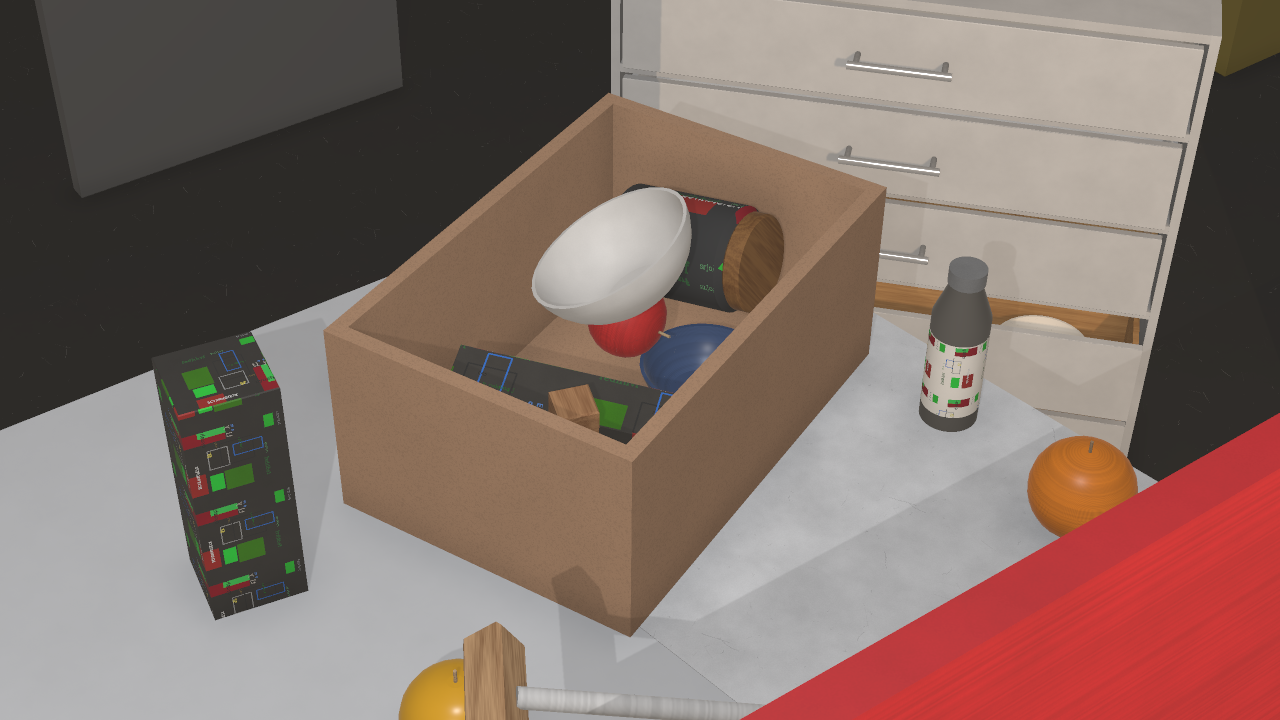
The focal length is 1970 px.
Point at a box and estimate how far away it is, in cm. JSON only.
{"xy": [232, 472], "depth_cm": 134.3}
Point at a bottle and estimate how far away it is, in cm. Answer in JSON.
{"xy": [957, 348], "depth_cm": 152.9}
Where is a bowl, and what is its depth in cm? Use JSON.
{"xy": [616, 258], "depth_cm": 157.9}
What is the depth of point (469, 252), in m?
1.522
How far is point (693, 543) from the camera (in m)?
1.454
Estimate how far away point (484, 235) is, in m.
1.533
